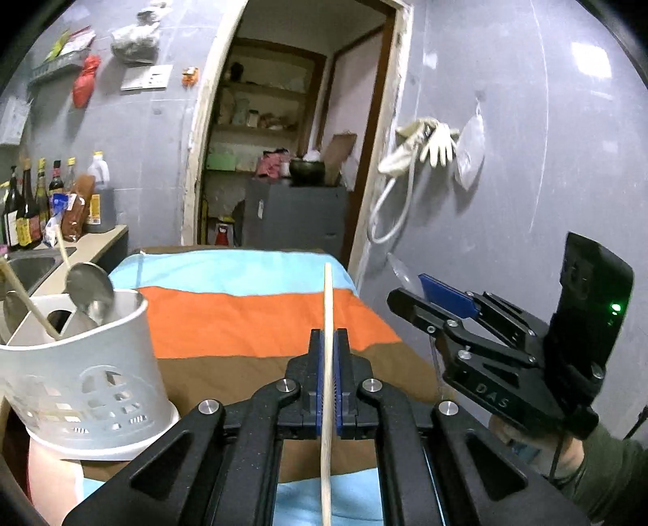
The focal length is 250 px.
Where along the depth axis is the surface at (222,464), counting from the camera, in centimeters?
Somewhere near 5.3 centimeters.
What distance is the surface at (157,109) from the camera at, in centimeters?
Close to 51.8 centimeters.
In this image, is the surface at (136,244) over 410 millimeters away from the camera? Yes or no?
yes
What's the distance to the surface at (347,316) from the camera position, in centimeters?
That's 40.2 centimeters.
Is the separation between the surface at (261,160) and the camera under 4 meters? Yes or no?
yes
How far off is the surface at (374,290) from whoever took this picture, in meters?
Looks like 1.184 meters.
